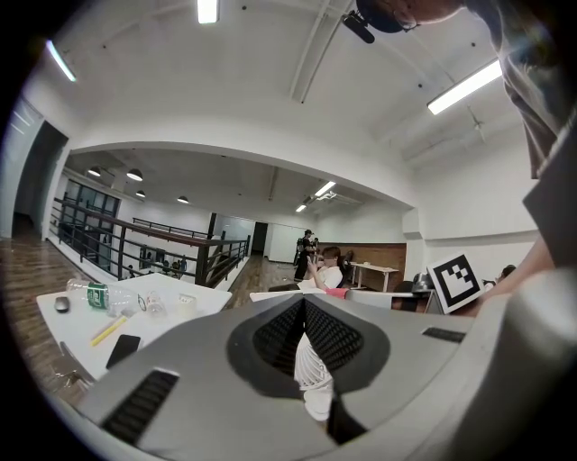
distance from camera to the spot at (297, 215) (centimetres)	567.7
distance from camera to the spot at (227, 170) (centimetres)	405.4
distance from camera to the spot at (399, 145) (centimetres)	212.6
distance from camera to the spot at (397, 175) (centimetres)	217.4
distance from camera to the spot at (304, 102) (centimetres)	175.3
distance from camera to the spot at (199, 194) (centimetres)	463.1
